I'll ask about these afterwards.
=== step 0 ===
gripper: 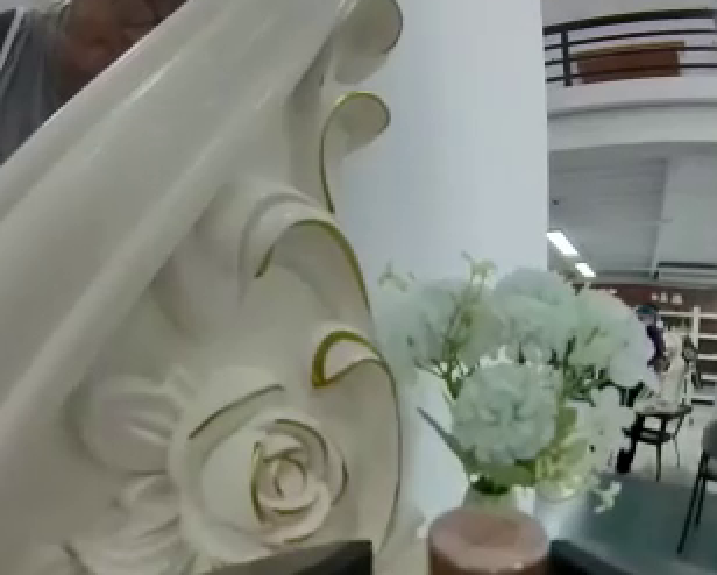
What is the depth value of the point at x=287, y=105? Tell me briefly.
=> About 0.140m.
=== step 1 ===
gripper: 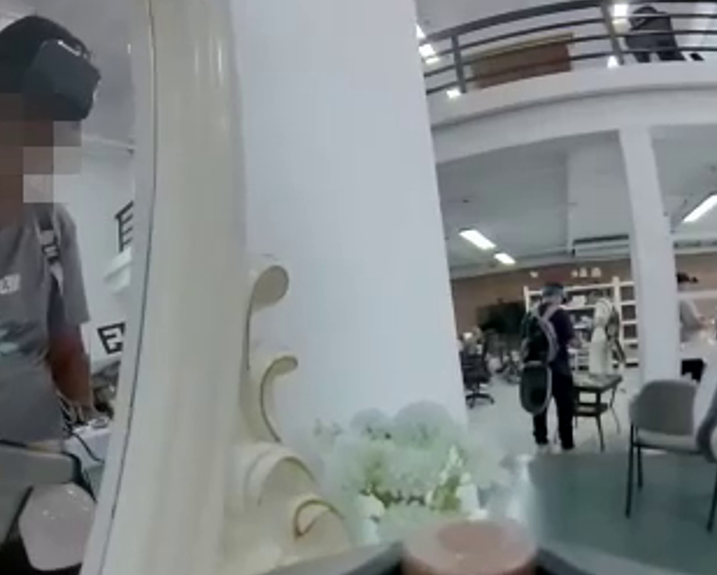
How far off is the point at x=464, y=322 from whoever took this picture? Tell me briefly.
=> Looks like 4.538m.
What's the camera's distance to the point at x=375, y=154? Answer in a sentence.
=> That's 0.541m.
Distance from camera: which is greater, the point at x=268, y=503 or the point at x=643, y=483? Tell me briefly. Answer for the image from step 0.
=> the point at x=643, y=483
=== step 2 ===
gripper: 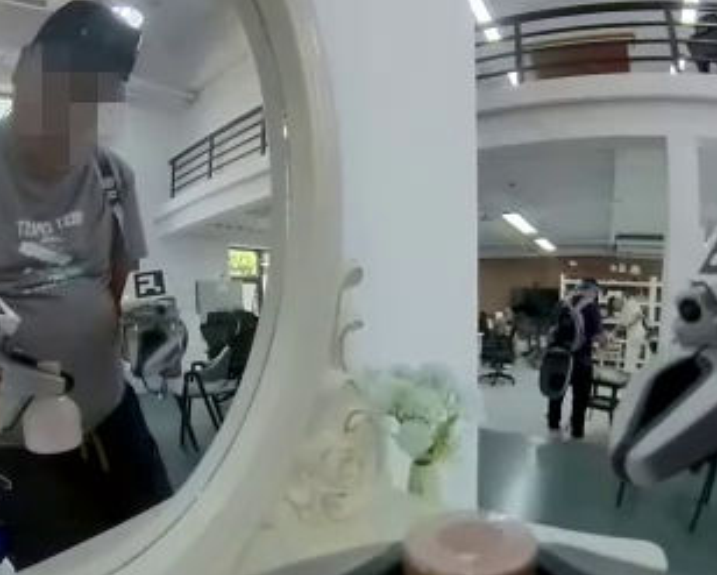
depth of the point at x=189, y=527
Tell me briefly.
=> Depth: 0.251m.
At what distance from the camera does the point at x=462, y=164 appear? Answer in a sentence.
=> The camera is 0.874m from the point at x=462, y=164.
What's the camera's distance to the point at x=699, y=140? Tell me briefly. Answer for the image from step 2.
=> Close to 1.817m.
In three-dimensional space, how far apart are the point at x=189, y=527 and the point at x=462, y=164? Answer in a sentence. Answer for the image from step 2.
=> I get 0.900m.
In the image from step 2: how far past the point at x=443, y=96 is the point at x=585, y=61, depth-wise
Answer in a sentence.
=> It's 1.627m farther away.
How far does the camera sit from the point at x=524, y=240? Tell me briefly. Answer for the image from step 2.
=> Close to 4.290m.
